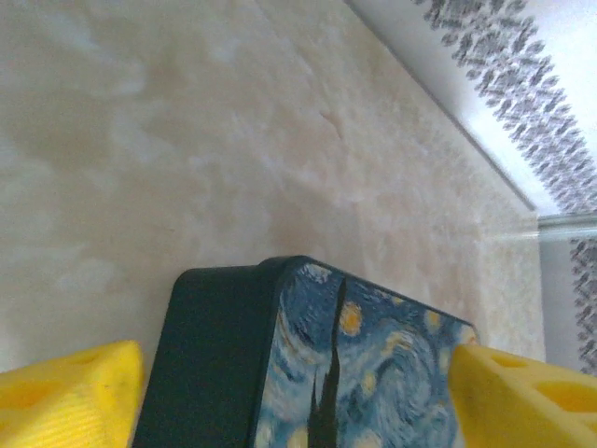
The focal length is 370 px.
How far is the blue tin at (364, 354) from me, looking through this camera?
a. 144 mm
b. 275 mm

a.

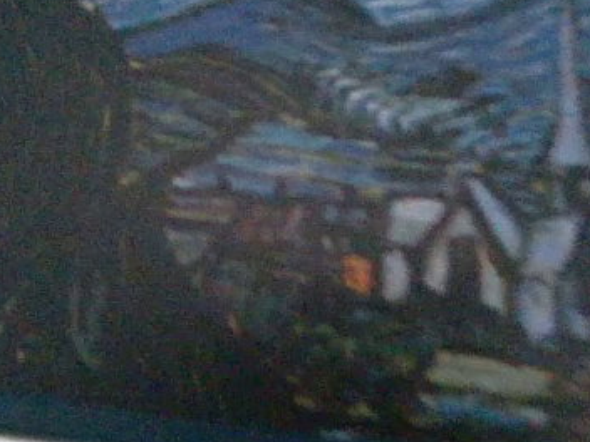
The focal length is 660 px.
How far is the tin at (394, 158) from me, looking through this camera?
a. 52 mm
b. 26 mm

a.

